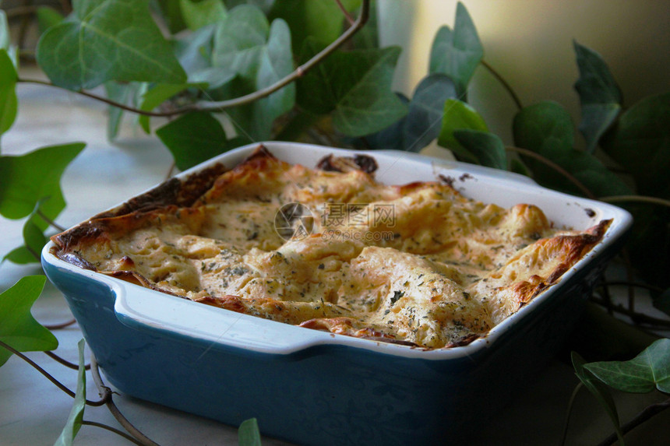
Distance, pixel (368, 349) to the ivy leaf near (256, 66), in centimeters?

Approximately 32.7cm.

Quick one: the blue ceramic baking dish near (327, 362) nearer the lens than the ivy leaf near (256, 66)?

Yes.

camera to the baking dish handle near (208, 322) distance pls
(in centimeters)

Approximately 44.9cm.

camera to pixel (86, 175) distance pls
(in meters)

Approximately 0.846m.

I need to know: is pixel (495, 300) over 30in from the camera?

No.

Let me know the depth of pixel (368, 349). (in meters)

Approximately 0.428m.

